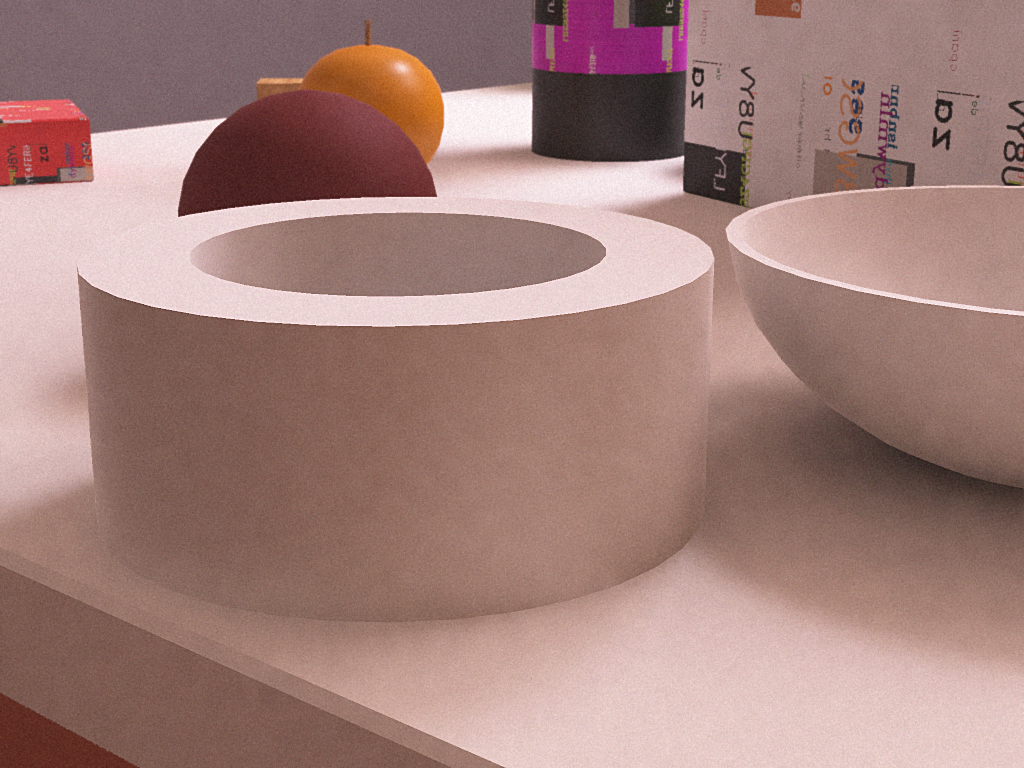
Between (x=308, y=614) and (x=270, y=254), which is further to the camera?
(x=270, y=254)

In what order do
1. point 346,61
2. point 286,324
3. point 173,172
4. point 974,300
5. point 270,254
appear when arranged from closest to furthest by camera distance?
point 286,324 < point 270,254 < point 974,300 < point 346,61 < point 173,172

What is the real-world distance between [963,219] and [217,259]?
0.187 meters

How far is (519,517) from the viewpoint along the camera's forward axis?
0.246 m

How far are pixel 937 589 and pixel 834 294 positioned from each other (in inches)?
2.20

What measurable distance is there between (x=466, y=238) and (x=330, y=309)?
8.5 cm

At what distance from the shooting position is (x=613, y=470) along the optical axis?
25.4cm

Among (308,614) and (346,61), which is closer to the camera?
(308,614)

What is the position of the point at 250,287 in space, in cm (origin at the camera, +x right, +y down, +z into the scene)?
(-4.3, -1.6, 25.8)

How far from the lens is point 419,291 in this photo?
12.96 inches

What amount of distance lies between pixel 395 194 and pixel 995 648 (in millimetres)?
189

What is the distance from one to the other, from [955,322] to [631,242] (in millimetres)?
62

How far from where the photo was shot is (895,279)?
377 millimetres

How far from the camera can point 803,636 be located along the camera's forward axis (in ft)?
0.794

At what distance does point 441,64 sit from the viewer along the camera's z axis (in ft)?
14.569

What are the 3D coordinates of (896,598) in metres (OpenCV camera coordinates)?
(0.063, 0.035, 0.256)

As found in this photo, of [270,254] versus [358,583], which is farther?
[270,254]

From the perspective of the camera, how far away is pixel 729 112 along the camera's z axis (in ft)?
1.990

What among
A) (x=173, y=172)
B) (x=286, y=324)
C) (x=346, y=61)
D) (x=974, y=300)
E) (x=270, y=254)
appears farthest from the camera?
(x=173, y=172)

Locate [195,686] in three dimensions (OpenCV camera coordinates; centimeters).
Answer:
(-4.9, 4.7, 24.3)

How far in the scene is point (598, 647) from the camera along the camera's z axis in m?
0.238

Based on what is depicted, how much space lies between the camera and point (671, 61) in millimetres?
718

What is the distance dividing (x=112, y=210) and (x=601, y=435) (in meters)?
0.393
